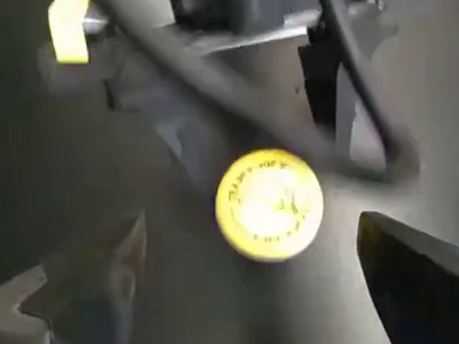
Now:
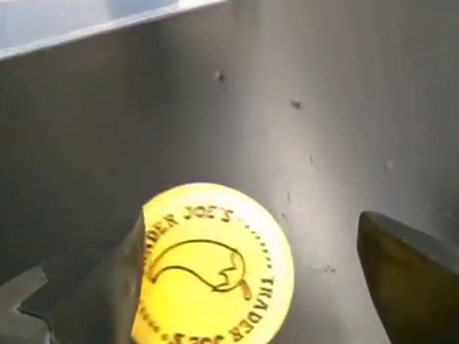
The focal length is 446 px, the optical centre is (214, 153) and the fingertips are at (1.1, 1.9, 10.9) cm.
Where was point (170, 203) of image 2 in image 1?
[248, 163]
